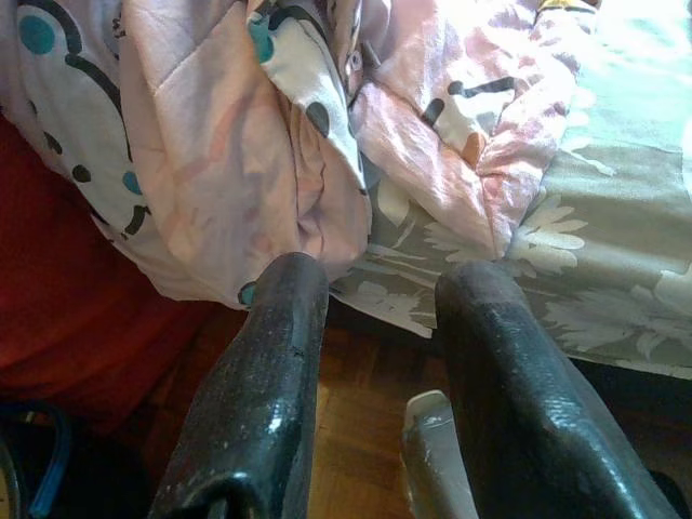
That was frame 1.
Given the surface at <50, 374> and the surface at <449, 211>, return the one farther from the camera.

The surface at <50, 374> is the farther one.

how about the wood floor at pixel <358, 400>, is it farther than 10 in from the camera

yes

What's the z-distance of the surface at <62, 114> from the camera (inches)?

About 14.6 in.

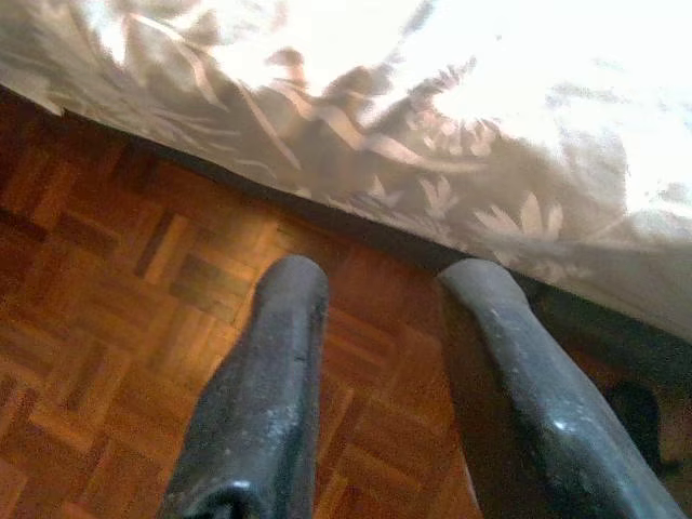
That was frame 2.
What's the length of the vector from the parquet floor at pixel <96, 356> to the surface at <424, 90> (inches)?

About 29.8 in.

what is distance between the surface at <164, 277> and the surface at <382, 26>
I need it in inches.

It comes to 24.5 in.

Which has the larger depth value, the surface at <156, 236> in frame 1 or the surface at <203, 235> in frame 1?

It's the surface at <156, 236> in frame 1.

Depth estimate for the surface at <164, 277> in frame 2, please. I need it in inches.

That's 30.4 in.

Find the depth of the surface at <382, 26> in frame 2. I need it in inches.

Depth: 11.3 in.

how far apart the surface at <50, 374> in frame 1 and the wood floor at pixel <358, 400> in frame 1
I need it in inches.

Approximately 16.2 in.

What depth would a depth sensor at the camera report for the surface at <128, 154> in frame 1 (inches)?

Around 14.6 in.

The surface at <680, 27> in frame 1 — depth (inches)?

Roughly 13.3 in.

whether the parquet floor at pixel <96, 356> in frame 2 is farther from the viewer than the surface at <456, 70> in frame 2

yes

